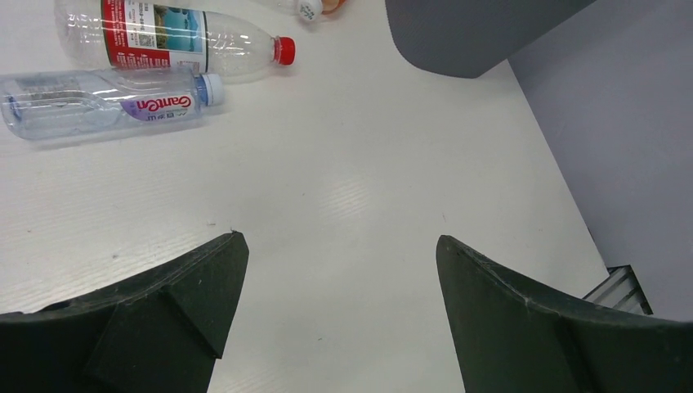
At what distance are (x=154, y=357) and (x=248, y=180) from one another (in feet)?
1.099

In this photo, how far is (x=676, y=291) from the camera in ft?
2.001

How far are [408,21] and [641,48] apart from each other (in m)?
0.385

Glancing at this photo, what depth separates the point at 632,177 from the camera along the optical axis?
613 mm

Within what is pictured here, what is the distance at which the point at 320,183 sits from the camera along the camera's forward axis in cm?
44.0

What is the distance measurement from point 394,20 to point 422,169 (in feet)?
0.780

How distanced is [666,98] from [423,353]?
1.801 feet

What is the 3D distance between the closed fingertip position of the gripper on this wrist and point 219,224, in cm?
26.6

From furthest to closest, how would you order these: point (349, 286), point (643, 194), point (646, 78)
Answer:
point (643, 194)
point (646, 78)
point (349, 286)

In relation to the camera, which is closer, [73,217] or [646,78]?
[73,217]

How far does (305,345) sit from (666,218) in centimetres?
63.4

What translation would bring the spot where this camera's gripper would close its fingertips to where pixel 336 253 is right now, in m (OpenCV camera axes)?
(-0.013, 0.047, 0.275)

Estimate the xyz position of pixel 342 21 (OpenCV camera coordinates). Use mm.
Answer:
(-14, -265, 523)

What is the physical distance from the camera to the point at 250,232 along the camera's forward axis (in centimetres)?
38.9

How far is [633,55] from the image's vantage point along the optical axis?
0.571 m

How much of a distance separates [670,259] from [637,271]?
5.7cm

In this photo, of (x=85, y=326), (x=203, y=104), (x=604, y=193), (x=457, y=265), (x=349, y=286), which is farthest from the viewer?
(x=604, y=193)

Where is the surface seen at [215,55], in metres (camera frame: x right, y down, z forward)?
(-0.146, -0.155, 0.377)

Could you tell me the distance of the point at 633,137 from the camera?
59.9cm

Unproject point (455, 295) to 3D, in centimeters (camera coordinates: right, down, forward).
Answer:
(3.5, 3.2, 12.0)

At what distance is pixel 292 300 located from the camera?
15.30 inches

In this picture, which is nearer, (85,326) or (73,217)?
(85,326)

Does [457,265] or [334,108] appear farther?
[334,108]

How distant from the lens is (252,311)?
0.369 meters

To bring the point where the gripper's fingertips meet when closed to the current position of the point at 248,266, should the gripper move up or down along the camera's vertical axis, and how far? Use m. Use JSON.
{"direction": "down", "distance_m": 0.054}

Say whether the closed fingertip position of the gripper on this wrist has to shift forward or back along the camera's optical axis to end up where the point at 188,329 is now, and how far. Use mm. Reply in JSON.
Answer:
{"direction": "back", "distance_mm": 52}

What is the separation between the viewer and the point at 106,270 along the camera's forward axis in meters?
0.326
